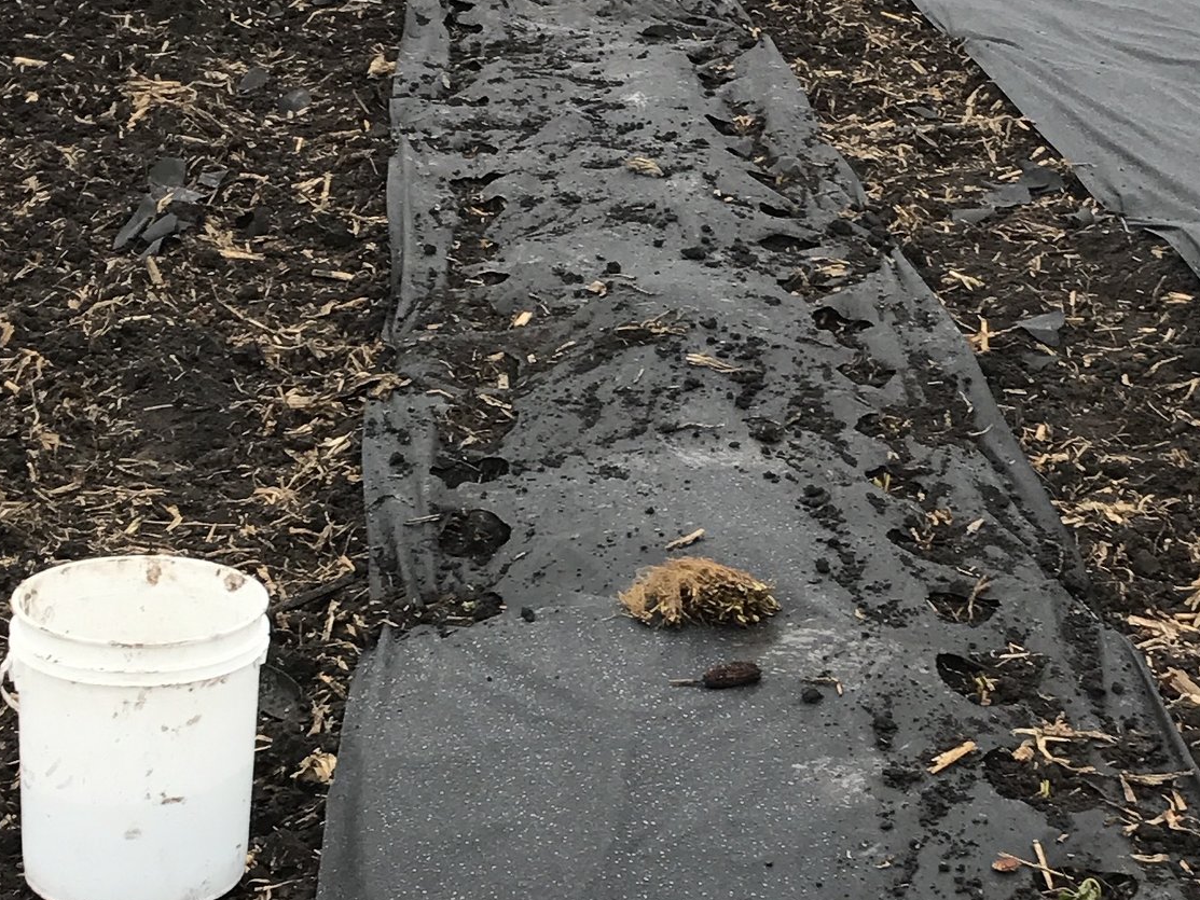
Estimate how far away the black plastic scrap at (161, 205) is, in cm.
694.9
